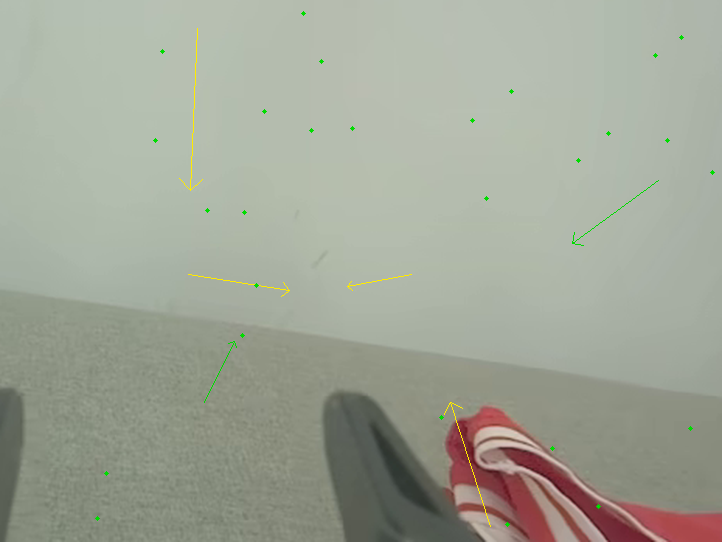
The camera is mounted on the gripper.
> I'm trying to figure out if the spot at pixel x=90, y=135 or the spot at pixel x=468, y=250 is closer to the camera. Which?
The spot at pixel x=90, y=135
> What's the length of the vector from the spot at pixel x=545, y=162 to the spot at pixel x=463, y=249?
3.8 inches
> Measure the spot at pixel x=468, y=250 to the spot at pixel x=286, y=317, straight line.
6.7 inches
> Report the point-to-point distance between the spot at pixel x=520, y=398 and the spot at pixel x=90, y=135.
14.4 inches
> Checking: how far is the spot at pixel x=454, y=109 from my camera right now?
26.8 inches
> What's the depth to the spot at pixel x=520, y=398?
19.6 inches
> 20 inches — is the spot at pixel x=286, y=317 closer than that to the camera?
Nope
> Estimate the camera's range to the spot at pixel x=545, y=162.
28.6 inches
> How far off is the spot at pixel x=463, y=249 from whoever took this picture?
28.7 inches
